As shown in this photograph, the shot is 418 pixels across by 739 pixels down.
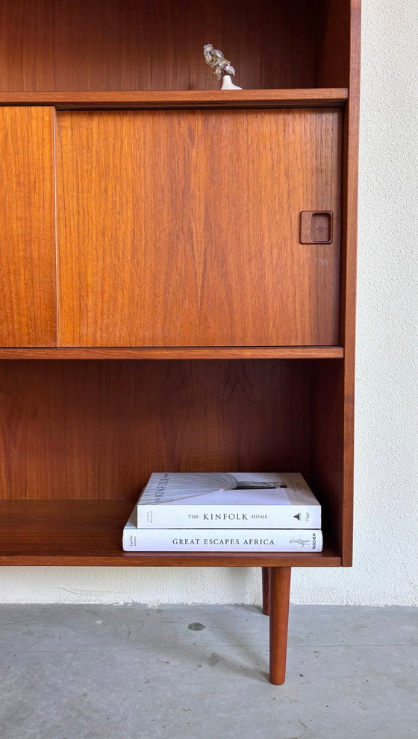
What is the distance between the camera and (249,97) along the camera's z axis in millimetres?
912

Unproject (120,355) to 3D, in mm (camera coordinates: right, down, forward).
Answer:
(-149, -24, 960)

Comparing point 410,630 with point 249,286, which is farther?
point 410,630

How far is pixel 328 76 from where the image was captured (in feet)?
3.51

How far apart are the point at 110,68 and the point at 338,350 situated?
78 cm

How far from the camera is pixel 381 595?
1.35 m

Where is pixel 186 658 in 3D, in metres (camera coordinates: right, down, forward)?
(-0.05, 0.58, 1.15)

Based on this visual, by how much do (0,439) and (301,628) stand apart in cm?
80

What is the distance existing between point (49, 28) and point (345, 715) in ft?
4.76

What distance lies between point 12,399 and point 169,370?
1.19 ft

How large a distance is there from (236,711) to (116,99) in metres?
1.06

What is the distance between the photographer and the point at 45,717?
985mm

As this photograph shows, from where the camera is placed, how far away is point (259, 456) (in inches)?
51.0

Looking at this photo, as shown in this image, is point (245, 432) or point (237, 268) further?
point (245, 432)

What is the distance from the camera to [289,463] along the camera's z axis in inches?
51.0

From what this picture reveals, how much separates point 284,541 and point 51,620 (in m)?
0.64

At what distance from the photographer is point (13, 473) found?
1302 millimetres

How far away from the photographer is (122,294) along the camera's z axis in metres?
0.97

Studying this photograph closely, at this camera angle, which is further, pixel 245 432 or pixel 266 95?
pixel 245 432

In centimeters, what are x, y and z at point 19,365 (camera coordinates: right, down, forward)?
(-43, -1, 128)

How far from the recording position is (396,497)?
1.34 metres
